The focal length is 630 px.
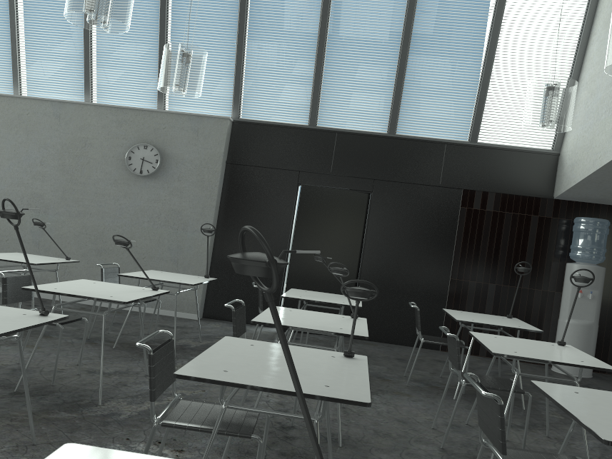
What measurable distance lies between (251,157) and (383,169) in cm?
166

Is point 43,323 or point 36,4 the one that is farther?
point 36,4

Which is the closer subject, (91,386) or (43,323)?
(43,323)

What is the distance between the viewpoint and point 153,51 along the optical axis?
792 cm

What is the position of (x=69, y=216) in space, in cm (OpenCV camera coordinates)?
(-299, -16, 792)

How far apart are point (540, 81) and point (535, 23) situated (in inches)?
113

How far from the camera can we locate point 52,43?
802 centimetres

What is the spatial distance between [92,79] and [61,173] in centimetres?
129

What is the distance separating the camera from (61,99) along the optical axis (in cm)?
800

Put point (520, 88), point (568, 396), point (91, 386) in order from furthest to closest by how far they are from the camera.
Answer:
point (520, 88) > point (91, 386) > point (568, 396)

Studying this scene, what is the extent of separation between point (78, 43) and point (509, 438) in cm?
679

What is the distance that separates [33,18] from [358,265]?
520cm

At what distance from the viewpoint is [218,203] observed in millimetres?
7941

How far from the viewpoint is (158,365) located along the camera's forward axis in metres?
2.53

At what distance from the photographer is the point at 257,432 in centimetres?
380

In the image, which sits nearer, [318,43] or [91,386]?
[91,386]

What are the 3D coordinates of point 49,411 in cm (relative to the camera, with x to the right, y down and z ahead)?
(-149, 106, 367)

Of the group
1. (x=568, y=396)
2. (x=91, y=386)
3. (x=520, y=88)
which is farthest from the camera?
(x=520, y=88)

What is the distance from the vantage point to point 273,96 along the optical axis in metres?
7.88

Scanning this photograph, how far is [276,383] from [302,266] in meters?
5.42

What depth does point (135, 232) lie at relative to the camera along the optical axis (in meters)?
7.85

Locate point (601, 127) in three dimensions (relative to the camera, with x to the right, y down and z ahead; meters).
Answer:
(2.96, -1.02, 6.41)

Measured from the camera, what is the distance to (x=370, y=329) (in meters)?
7.83
